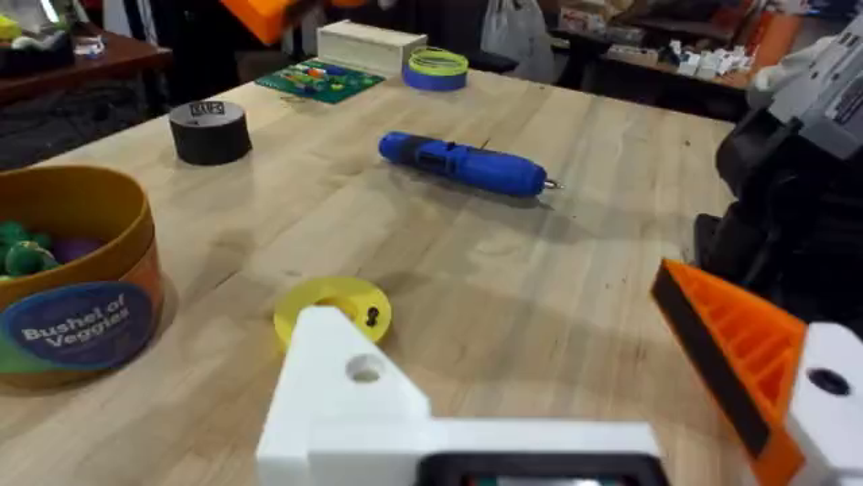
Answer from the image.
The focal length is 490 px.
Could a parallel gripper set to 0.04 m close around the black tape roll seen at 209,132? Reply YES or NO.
NO
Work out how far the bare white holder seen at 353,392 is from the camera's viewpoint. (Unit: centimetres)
approx. 12.3 cm
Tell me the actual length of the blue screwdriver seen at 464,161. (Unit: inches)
approx. 8.3 in
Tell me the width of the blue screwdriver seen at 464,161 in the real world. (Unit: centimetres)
approx. 4.2 cm
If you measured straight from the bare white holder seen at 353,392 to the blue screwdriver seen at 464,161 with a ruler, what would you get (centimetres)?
approx. 46.6 cm
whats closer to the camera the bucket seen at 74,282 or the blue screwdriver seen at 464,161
the bucket
